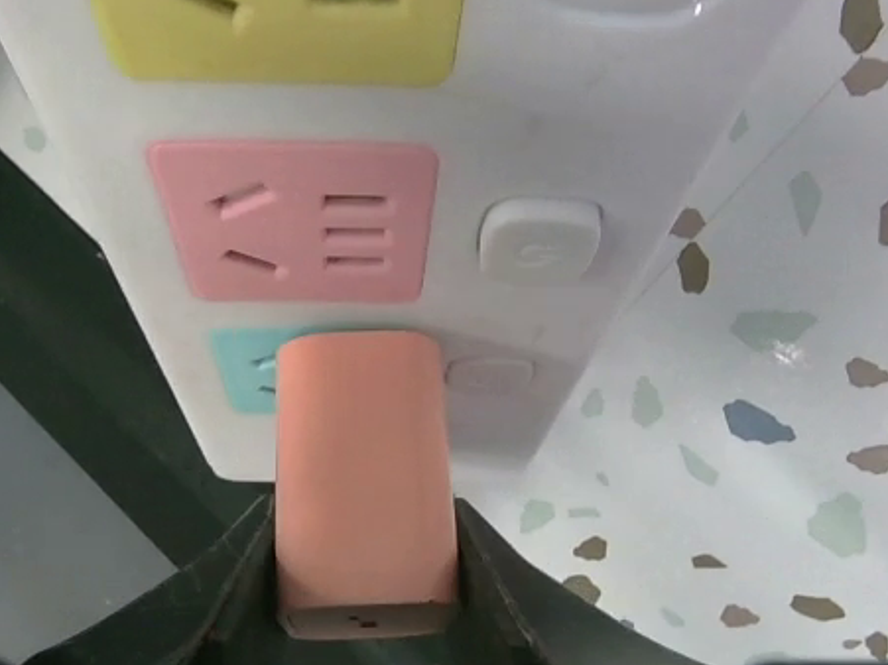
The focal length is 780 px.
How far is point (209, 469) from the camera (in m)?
0.34
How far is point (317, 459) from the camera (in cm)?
11.8
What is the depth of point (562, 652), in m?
0.08
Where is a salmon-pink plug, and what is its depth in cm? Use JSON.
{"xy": [359, 477], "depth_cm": 11.6}
